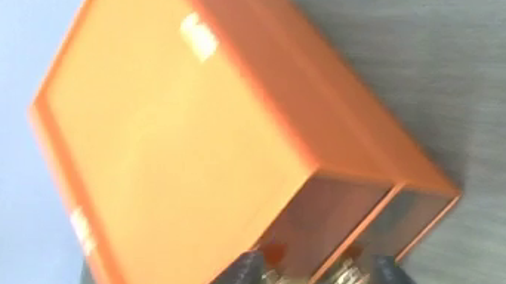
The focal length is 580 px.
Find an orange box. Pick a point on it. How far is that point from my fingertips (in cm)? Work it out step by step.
Where the fingertips would meet: at (313, 266), depth ≈ 14.9 cm
Orange box: at (209, 133), depth ≈ 29.7 cm
Forward = object depth − fingertip depth = 29.7 − 14.9 = 14.8 cm
Right of the fingertips ≈ -5.6 cm
Down from the fingertips ≈ -5.0 cm
Distance = √(forward² + right² + down²) = √(14.8² + (-5.6)² + (-5.0)²) = 16.6 cm
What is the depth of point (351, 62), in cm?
42.2
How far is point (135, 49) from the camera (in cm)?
34.4
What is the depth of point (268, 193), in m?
0.266
